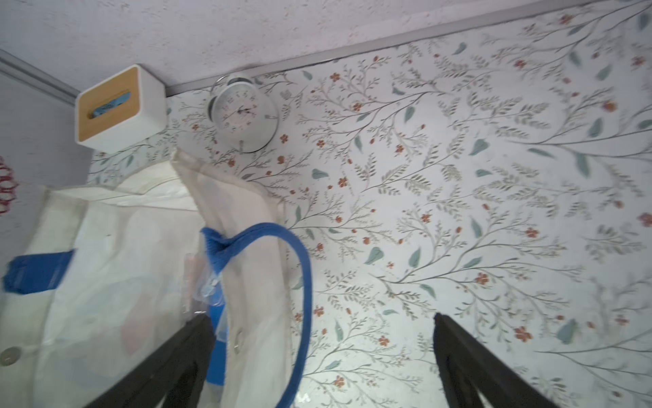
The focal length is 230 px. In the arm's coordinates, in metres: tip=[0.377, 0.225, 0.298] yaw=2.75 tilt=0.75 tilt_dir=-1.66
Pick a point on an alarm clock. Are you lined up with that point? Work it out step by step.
Alarm clock: at (243, 116)
Where the gripper would land if it went straight down: (372, 280)
Error right in the image ≈ -0.216 m
Error up in the image ≈ 0.264 m
Image right, in the arm's axes = (cos(yaw), sin(yaw)) = (cos(2.75), sin(2.75)) = (-0.924, 0.382)
Image up, in the arm's axes = (-sin(yaw), cos(yaw)) = (-0.382, -0.924)
Move = error right × image right + error up × image up = -0.216 × (-0.924, 0.382) + 0.264 × (-0.382, -0.924) = (0.099, -0.326) m
Goal = tip + move = (0.377, 0.225) + (0.099, -0.326) = (0.476, -0.101) m
Length of the move = √(0.099² + (-0.326)²) = 0.341 m
Lined up (within 0.02 m)? 0.341 ≥ 0.02, so no
